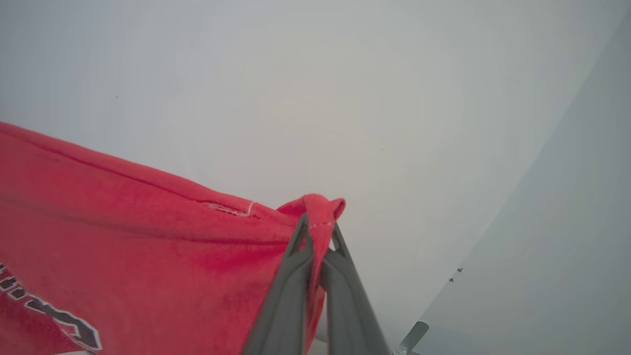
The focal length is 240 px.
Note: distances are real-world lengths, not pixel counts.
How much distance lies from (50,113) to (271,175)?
19.04 inches

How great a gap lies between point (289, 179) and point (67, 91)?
0.466m

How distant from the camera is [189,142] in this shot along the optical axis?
1.557 ft

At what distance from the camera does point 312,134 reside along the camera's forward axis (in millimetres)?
447

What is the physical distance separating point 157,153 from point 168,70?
16.9 cm

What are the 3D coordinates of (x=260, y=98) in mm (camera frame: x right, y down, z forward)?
(-96, -140, 432)

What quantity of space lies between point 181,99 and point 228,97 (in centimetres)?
9.0

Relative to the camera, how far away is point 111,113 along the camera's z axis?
46.8cm

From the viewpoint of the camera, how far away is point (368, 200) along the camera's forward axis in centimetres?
48.0

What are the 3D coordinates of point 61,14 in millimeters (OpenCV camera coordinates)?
(-446, -289, 400)

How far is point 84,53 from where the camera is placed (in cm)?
42.3

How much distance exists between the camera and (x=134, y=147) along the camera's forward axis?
49.6 cm

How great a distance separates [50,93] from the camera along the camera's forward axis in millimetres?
464

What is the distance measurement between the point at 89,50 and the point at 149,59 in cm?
11.7

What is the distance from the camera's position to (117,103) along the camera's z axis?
1.501 ft

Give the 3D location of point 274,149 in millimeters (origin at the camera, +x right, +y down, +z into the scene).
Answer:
(-75, -53, 459)

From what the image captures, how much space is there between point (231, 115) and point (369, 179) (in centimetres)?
28.1

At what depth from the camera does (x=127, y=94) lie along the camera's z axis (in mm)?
448
